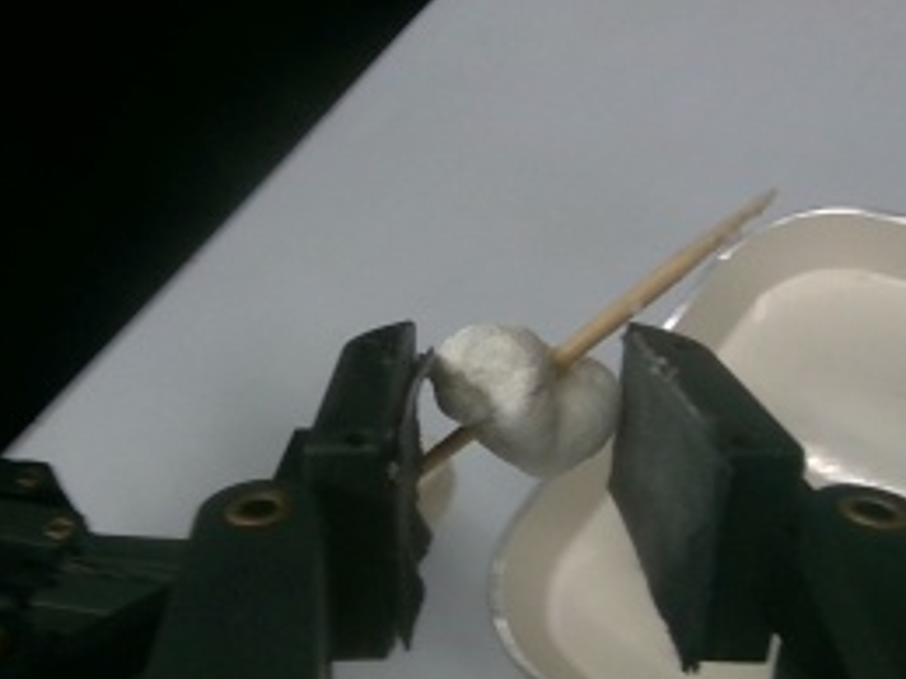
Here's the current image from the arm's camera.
Please, the length of the marshmallow near (540, 411)? Roughly is fine.
Answer: ~1 in
Confirm or deny: the marshmallow near (540, 411) is wider than 1 in. (Y/N)
Answer: N
How far is the marshmallow near (540, 411) from me, looking through this camera? Roughly is fine.
Answer: ~4 in
